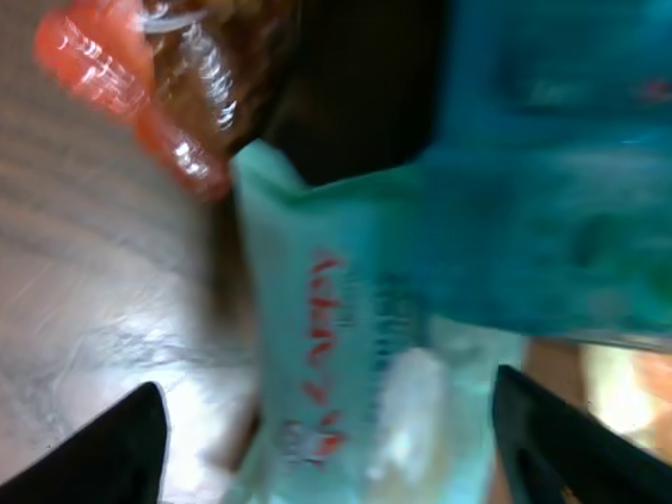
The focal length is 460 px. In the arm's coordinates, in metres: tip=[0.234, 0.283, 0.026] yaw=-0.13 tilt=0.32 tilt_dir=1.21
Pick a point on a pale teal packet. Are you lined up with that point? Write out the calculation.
Pale teal packet: pixel (347, 336)
Going straight down, the gripper lands at: (313, 408)
Error right in the image ≈ 0.008 m
Error up in the image ≈ 0.015 m
Image right, in the arm's axes = (cos(yaw), sin(yaw)) = (cos(-0.13), sin(-0.13)) = (0.992, -0.130)
Image up, in the arm's axes = (-sin(yaw), cos(yaw)) = (0.130, 0.992)
Move = error right × image right + error up × image up = 0.008 × (0.992, -0.130) + 0.015 × (0.130, 0.992) = (0.010, 0.014) m
New position = tip + move = (0.234, 0.283) + (0.010, 0.014) = (0.244, 0.297) m
Distance to move = √(0.010² + 0.014²) = 0.017 m
Lined up (within 0.02 m)? 0.017 < 0.02, so yes
